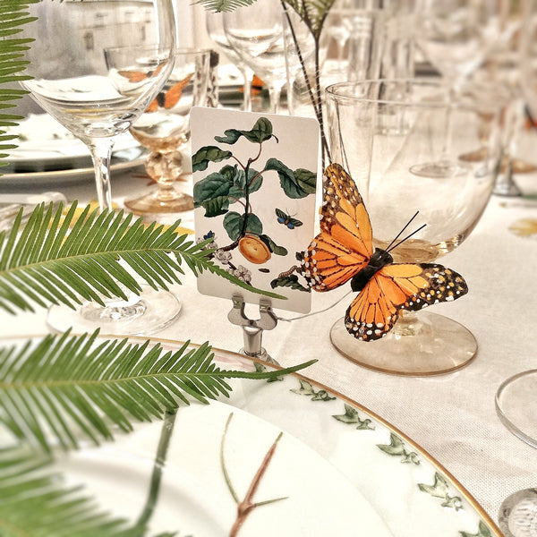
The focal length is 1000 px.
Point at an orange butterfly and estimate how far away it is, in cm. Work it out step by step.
Location: (368, 264)
Edge pixels: (321, 208), (411, 311)
Size in pixels = sqrt((411 - 321)**2 + (311 - 208)**2) = 137 px
Real size ~ 6.2 cm
Depth = focal length * real size / size in pixels = 1000 * 6.2 / 137 = 45.3 cm
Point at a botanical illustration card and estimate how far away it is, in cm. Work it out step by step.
Location: (255, 200)
Edge pixels: (246, 113), (273, 306)
Size in pixels = sqrt((273 - 246)**2 + (306 - 113)**2) = 195 px
Real size ~ 9.1 cm
Depth = focal length * real size / size in pixels = 1000 * 9.1 / 195 = 46.7 cm
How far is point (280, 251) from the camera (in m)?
0.468
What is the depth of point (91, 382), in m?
0.335
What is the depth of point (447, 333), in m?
0.529
